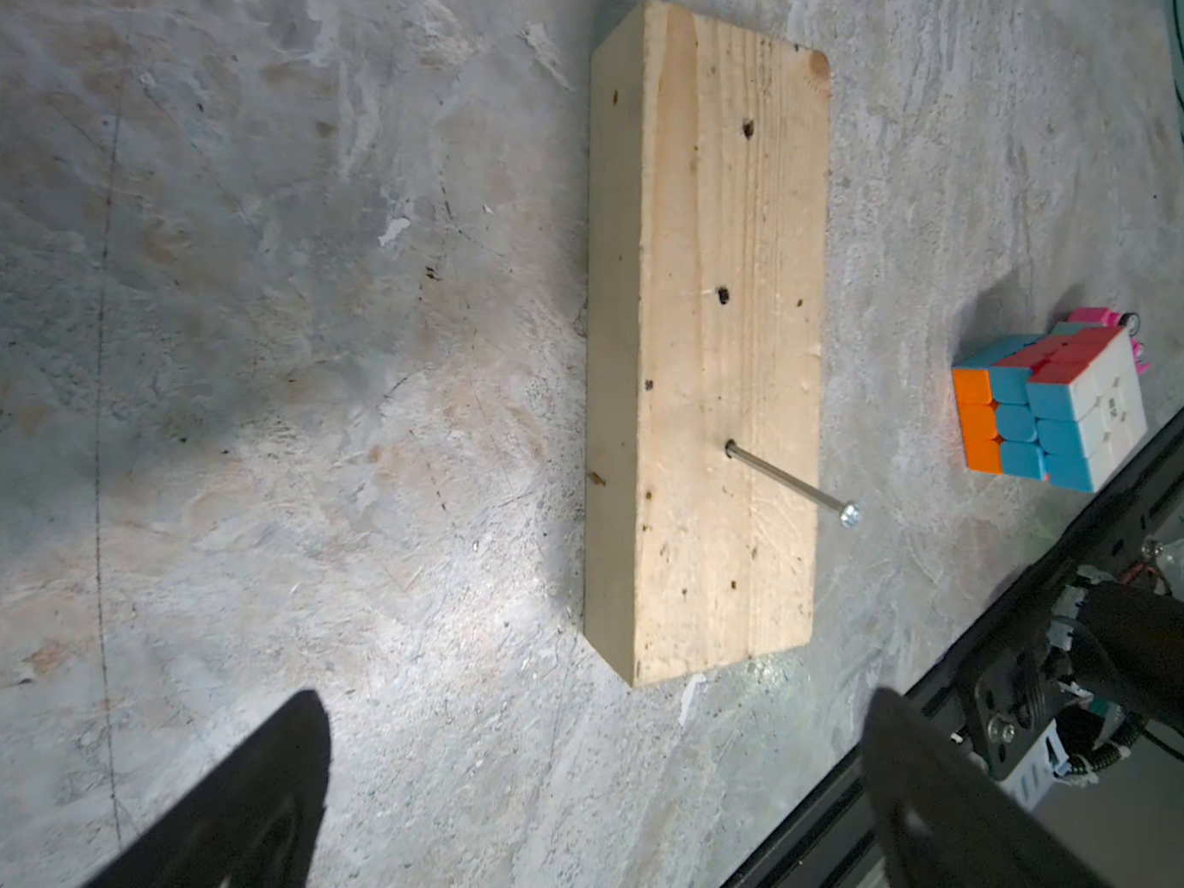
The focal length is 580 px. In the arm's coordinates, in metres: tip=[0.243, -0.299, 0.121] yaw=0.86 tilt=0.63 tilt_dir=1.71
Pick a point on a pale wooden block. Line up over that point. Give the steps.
Pale wooden block: pixel (708, 338)
Going straight down, the gripper lands at: (450, 538)
Offset right in the picture ≈ 0.074 m
Offset up in the picture ≈ 0.063 m
Picture right, in the arm's axes = (cos(yaw), sin(yaw)) = (cos(0.86), sin(0.86)) = (0.652, 0.758)
Picture up, in the arm's axes = (-sin(yaw), cos(yaw)) = (-0.758, 0.652)
Move = offset right × picture right + offset up × picture up = 0.074 × (0.652, 0.758) + 0.063 × (-0.758, 0.652) = (0.000, 0.097) m
Target = tip + move = (0.243, -0.299) + (0.000, 0.097) = (0.243, -0.202) m
Distance to move = √(0.000² + 0.097²) = 0.097 m
Already lined up (within 0.02 m)? 0.097 ≥ 0.02, so no
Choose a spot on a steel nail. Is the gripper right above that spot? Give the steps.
Steel nail: pixel (787, 481)
Going straight down, the gripper lands at: (450, 538)
Offset right in the picture ≈ 0.084 m
Offset up in the picture ≈ 0.022 m
Picture right, in the arm's axes = (cos(yaw), sin(yaw)) = (cos(0.86), sin(0.86)) = (0.652, 0.758)
Picture up, in the arm's axes = (-sin(yaw), cos(yaw)) = (-0.758, 0.652)
Move = offset right × picture right + offset up × picture up = 0.084 × (0.652, 0.758) + 0.022 × (-0.758, 0.652) = (0.038, 0.078) m
Target = tip + move = (0.243, -0.299) + (0.038, 0.078) = (0.281, -0.221) m
Distance to move = √(0.038² + 0.078²) = 0.087 m
Lined up (within 0.02 m)? 0.087 ≥ 0.02, so no
